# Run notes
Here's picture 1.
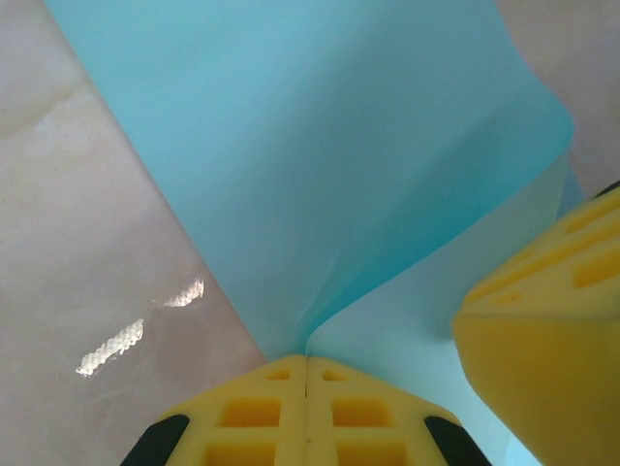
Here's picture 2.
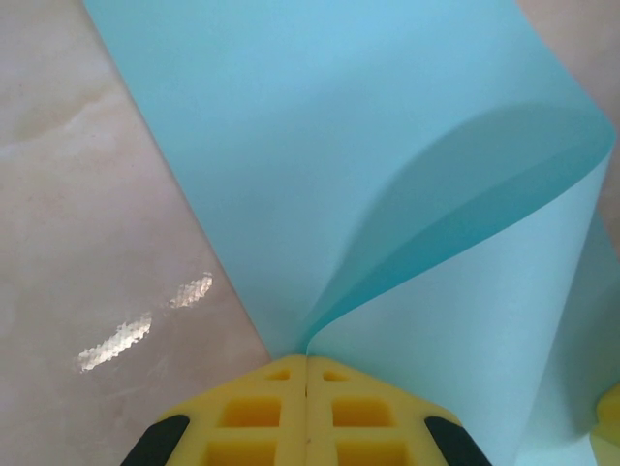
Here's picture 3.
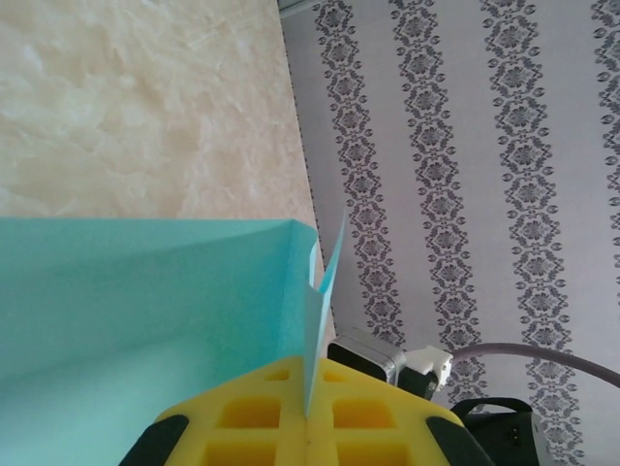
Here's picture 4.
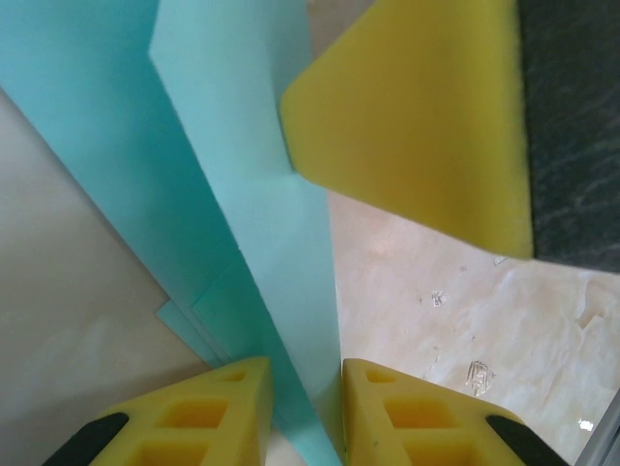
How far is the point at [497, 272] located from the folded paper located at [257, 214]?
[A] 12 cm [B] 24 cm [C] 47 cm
A
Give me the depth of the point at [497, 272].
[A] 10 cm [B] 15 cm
B
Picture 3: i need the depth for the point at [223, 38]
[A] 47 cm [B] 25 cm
A
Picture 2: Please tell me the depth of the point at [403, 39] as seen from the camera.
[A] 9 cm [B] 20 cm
A
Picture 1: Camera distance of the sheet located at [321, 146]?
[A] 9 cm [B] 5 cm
A
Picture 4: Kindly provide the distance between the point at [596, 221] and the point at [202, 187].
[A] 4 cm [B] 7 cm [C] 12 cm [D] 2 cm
B
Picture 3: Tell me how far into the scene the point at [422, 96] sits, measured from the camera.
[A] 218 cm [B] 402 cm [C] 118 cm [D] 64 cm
D
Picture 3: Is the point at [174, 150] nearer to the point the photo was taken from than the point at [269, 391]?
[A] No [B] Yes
A
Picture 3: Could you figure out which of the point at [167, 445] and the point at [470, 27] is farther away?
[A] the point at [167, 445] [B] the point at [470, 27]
B
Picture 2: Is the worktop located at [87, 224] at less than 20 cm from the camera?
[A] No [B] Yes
B
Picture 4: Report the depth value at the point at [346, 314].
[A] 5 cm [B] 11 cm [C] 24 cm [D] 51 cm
B
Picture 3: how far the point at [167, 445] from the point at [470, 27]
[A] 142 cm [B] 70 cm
B
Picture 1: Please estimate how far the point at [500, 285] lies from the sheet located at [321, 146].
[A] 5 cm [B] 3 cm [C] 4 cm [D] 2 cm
A
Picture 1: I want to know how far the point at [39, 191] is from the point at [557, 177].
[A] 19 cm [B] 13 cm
B
